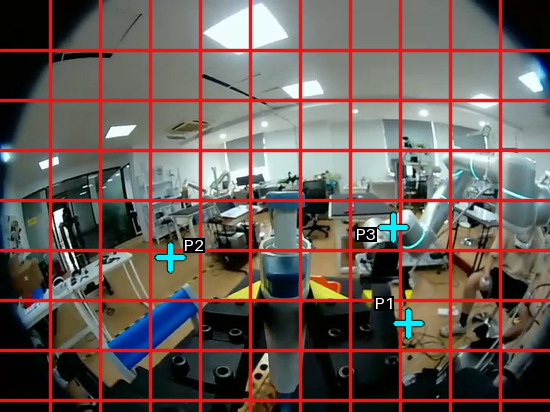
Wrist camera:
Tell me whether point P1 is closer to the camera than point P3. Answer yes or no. no
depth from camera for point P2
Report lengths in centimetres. 287cm
